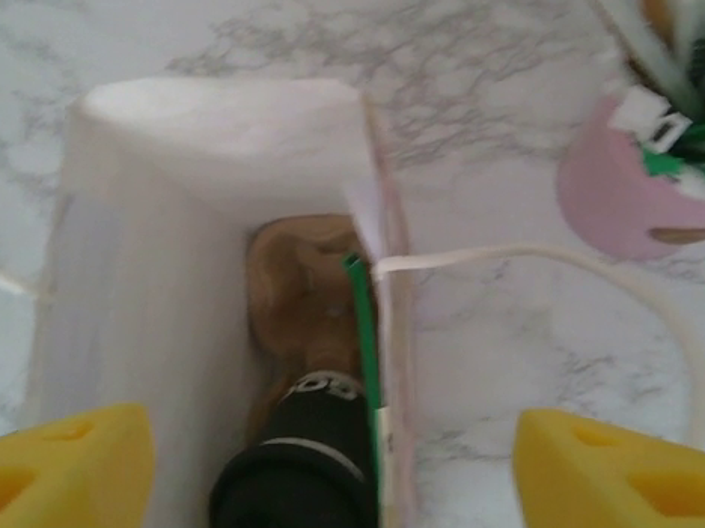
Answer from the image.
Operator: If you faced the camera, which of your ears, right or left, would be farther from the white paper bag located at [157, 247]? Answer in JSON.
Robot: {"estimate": "left"}
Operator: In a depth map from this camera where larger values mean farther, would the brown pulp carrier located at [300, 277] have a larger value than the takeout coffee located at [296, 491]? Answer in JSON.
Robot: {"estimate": "yes"}
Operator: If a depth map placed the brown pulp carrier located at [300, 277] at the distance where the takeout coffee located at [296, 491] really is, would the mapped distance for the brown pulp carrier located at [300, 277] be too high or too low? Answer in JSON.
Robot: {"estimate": "too low"}
